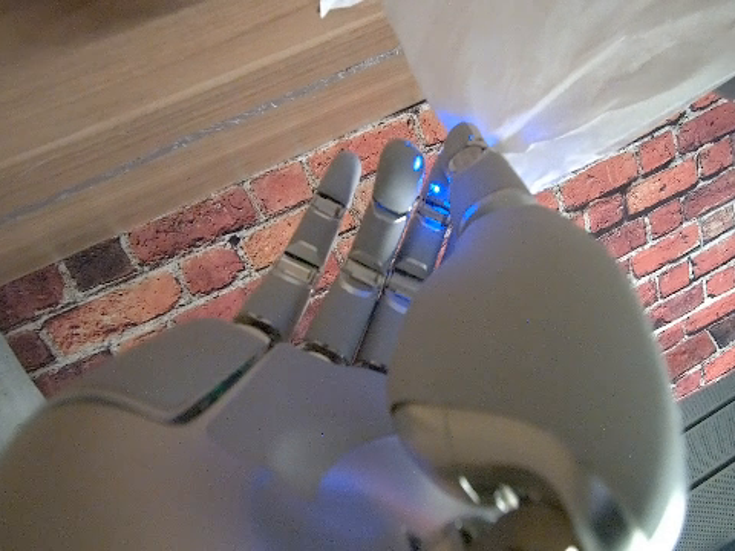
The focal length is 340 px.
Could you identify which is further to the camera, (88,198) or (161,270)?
(161,270)

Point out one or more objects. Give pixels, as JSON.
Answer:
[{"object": "tissue", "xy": [582, 69]}]

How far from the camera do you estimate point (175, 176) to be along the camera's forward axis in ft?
1.321

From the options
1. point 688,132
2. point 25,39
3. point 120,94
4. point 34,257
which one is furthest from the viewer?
point 688,132

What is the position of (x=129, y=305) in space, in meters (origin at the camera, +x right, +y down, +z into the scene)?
(-0.368, 0.045, 0.578)

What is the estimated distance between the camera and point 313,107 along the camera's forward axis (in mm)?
374

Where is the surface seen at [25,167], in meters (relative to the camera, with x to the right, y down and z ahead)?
(-0.217, -0.063, 0.247)

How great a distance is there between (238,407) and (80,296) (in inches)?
25.59

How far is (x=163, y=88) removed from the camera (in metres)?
0.221

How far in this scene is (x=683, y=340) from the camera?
2.397 ft

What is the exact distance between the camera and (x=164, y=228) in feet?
1.863

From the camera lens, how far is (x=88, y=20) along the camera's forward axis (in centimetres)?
15.2

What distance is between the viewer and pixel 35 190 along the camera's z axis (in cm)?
28.6

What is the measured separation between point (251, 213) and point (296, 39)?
0.377 metres

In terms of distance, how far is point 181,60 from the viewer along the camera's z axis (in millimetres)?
202

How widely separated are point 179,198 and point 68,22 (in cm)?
38.3

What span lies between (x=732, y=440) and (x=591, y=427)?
1.953 m

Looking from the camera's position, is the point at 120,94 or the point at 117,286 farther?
the point at 117,286
